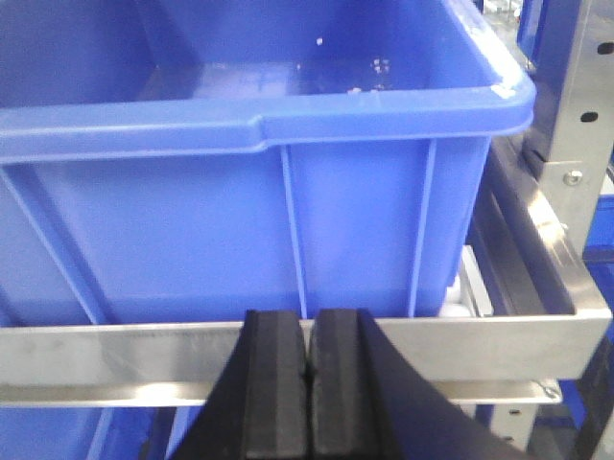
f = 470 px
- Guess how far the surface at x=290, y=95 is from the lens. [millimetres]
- 578 millimetres
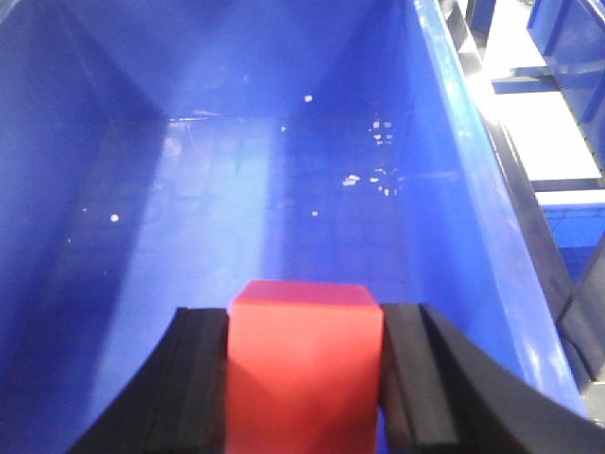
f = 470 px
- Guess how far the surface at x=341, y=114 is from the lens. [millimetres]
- 529 millimetres
